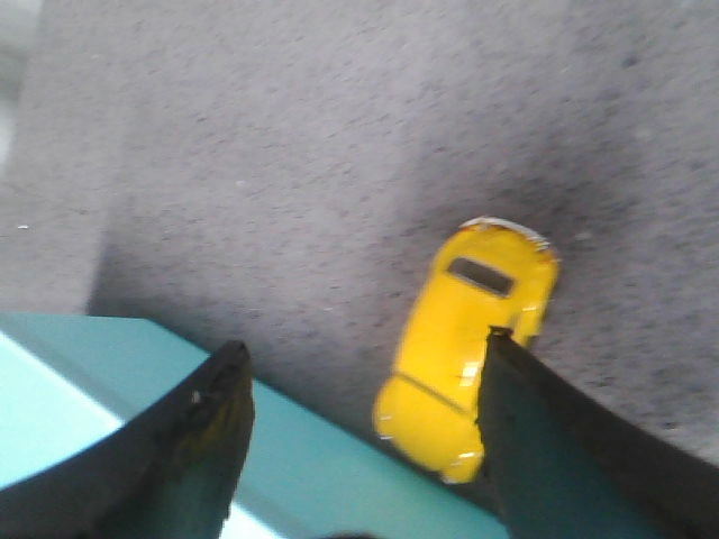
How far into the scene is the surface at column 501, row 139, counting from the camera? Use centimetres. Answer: 23.7
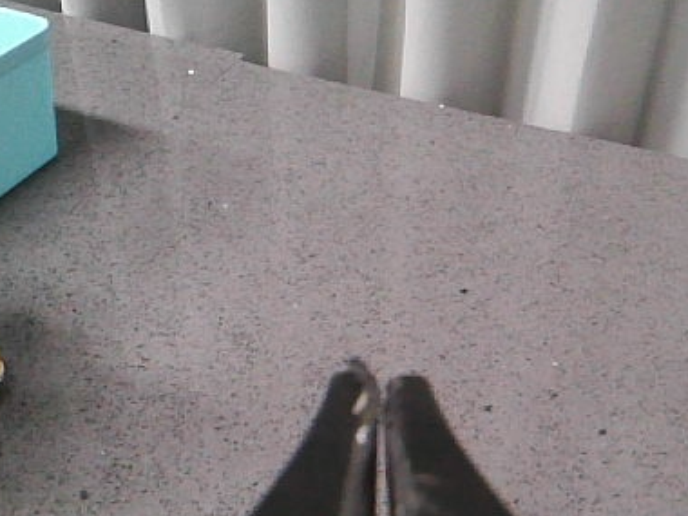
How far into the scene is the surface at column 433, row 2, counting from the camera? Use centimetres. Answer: 66.8
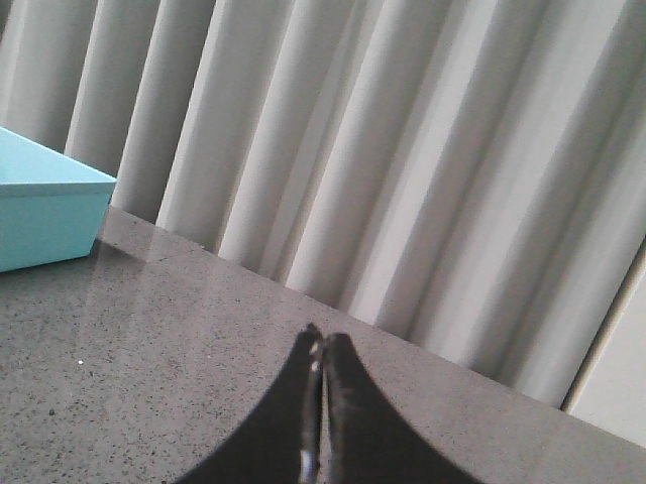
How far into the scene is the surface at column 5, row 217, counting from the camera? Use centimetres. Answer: 47.8
